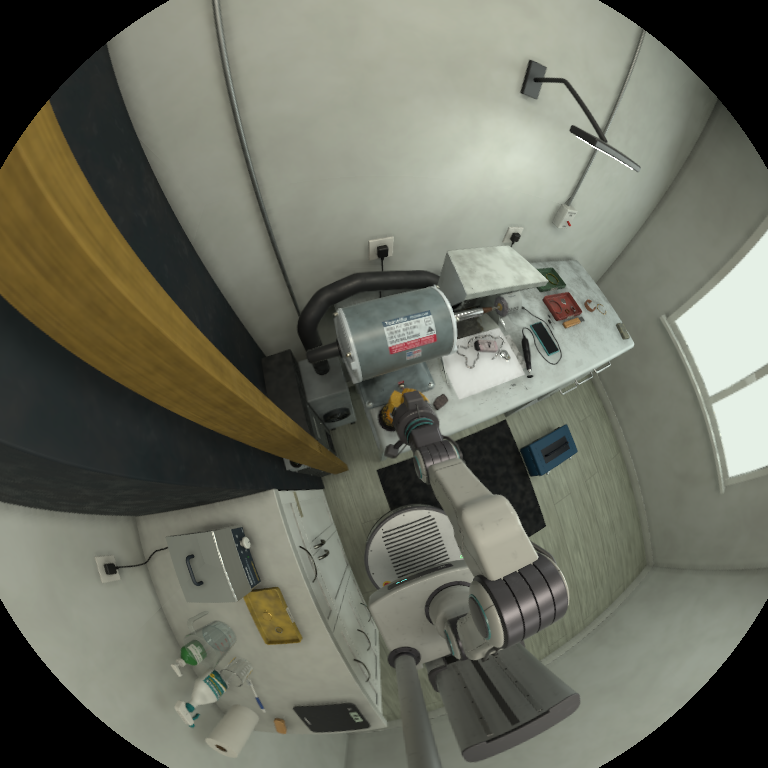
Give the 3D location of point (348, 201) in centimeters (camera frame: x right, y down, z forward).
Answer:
(-9.6, -49.2, 59.3)

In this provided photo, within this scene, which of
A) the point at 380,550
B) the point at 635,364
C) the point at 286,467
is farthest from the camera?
the point at 635,364

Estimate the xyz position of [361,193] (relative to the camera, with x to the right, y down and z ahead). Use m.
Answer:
(-0.060, -0.510, 0.581)

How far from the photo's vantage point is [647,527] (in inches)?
49.36

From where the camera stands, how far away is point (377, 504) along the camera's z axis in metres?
1.474

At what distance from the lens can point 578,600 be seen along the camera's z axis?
115.0 centimetres

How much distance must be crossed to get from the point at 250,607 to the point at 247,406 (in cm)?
68.1

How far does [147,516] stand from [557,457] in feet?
7.086

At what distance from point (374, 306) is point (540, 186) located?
0.811 metres

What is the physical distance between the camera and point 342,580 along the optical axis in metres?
0.955

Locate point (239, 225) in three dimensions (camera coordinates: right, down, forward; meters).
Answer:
(-0.375, -0.411, 0.531)

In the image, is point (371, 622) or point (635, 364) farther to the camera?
point (635, 364)

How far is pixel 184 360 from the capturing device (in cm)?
18.1

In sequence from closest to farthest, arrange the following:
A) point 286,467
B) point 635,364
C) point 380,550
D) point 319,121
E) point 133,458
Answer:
point 133,458 < point 319,121 < point 286,467 < point 380,550 < point 635,364

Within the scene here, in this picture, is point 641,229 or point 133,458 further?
point 641,229

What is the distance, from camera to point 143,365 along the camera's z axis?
15.9cm

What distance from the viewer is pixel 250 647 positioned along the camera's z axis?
1.468 feet

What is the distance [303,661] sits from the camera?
1.472 feet

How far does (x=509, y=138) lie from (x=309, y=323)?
2.801 feet

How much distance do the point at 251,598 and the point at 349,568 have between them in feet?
2.610

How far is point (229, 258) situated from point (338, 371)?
638mm

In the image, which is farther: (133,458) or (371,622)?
(371,622)

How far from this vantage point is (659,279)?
3.119 ft
